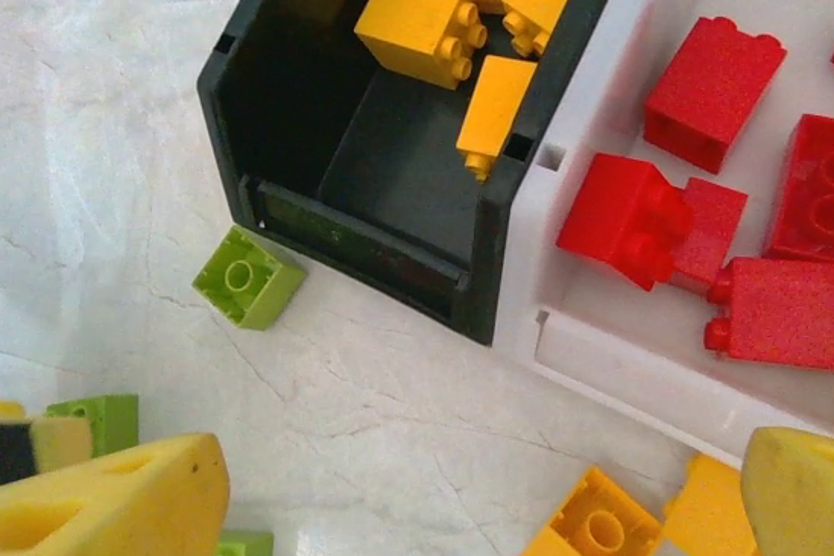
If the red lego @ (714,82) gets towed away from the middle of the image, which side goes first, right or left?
right

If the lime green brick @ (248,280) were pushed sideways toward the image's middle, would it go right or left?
right

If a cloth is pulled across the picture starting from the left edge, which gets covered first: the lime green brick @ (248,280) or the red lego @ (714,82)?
the lime green brick

